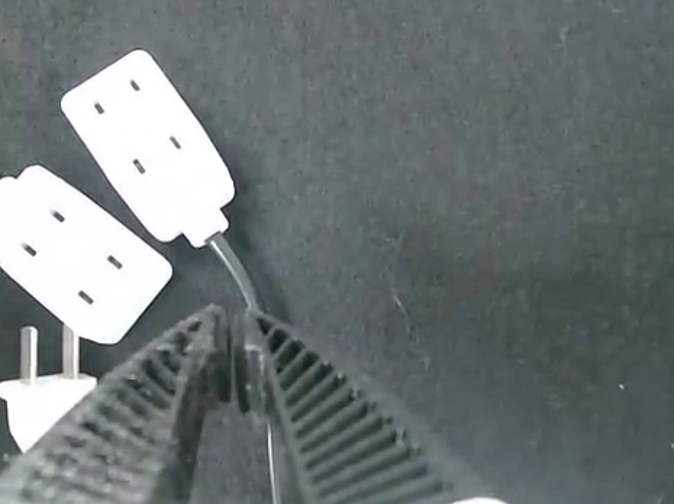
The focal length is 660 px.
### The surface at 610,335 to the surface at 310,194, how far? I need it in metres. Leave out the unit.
0.090

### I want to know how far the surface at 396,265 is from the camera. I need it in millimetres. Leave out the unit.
189

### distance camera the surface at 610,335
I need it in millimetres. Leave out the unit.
186

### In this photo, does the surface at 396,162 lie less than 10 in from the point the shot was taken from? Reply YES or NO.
YES

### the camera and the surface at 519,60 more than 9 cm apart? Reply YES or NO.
YES

